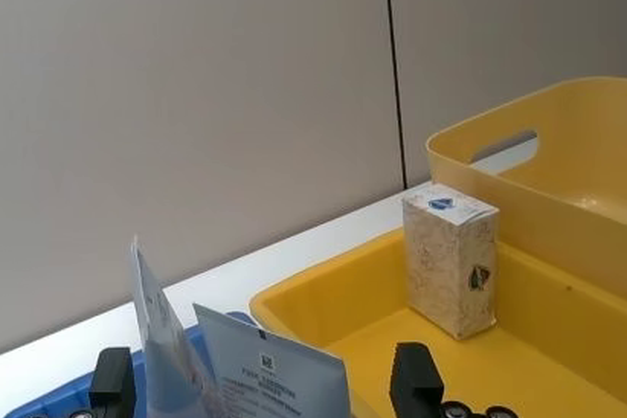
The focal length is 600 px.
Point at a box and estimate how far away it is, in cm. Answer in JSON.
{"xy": [449, 226], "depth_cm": 40.4}
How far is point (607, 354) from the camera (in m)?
0.375
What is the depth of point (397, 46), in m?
0.607
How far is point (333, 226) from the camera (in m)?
0.646
